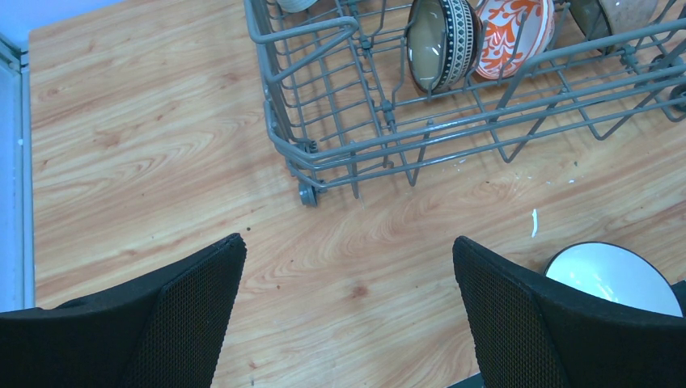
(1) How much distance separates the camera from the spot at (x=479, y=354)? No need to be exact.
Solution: 5 inches
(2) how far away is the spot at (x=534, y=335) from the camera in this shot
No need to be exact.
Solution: 3 inches
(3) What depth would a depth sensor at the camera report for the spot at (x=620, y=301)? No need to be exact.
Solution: 13 inches
